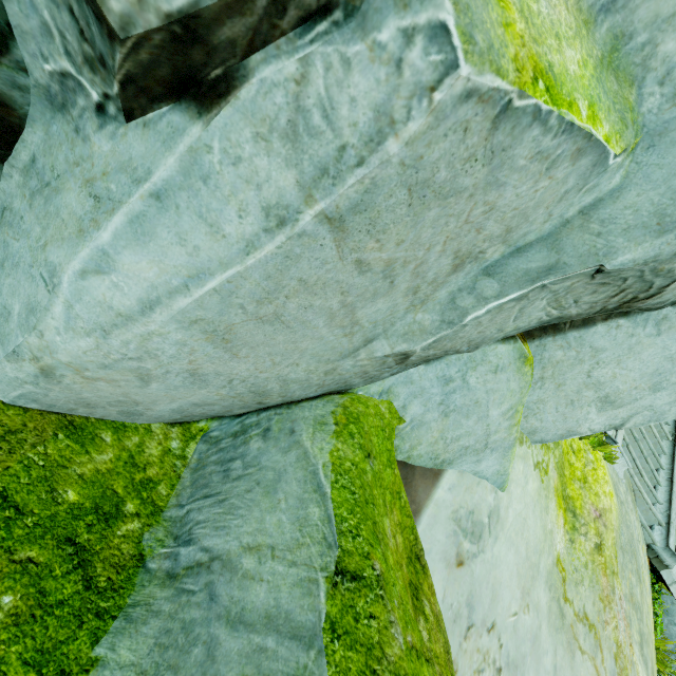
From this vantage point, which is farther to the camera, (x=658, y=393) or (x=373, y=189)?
(x=658, y=393)

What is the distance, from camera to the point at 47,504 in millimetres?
1188

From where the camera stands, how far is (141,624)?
1.13m

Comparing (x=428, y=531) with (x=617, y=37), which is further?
(x=428, y=531)

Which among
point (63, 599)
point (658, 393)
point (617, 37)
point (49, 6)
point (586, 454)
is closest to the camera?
point (49, 6)

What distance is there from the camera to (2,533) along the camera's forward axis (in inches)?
41.8

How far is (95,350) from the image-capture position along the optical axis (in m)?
1.05

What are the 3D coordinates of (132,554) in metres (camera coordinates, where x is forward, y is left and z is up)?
(1.31, 0.80, -0.84)

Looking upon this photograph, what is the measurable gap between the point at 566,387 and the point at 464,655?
71.3 inches

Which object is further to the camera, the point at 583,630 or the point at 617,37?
the point at 583,630

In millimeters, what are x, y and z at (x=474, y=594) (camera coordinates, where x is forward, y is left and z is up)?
(2020, -817, -1530)

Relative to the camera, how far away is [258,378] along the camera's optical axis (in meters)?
1.41

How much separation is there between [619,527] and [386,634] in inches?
166

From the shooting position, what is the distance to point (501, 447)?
86.0 inches

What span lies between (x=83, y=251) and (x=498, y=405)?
6.94 feet

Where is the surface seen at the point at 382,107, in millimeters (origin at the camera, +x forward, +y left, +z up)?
(752, -100, 514)

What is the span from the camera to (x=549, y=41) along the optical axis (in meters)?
0.86

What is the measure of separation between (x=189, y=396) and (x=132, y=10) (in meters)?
1.20

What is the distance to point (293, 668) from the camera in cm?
92

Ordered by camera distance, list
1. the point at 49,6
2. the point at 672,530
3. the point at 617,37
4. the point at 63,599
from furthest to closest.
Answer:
the point at 672,530, the point at 63,599, the point at 617,37, the point at 49,6

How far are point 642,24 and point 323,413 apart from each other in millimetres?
1751

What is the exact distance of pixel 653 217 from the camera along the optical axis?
3.62ft

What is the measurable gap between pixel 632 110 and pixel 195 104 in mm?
1300
